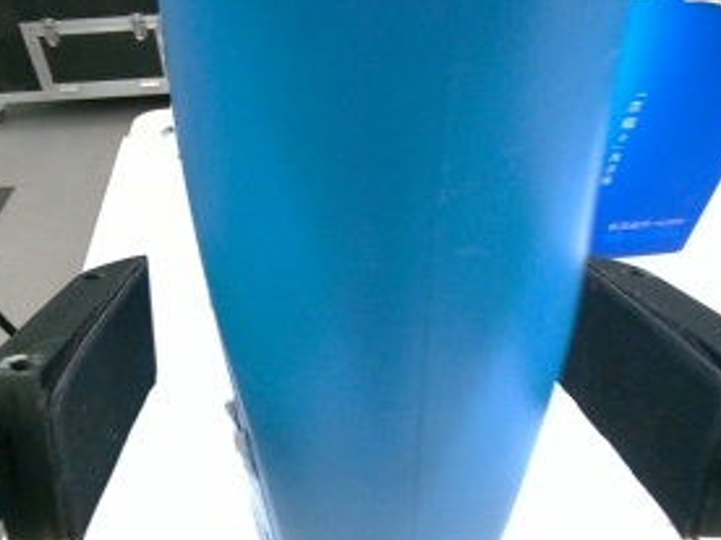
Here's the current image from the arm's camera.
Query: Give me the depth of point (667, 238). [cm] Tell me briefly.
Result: Seen from the camera, point (667, 238) lies at a depth of 36.8 centimetres.
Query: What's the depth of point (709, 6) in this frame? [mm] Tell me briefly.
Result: Point (709, 6) has a depth from the camera of 264 millimetres.
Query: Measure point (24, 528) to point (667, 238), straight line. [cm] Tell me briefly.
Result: The segment joining point (24, 528) and point (667, 238) has a length of 38.2 centimetres.
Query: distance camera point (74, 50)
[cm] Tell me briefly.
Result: Point (74, 50) has a depth from the camera of 177.9 centimetres.
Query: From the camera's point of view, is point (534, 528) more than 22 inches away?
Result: No.
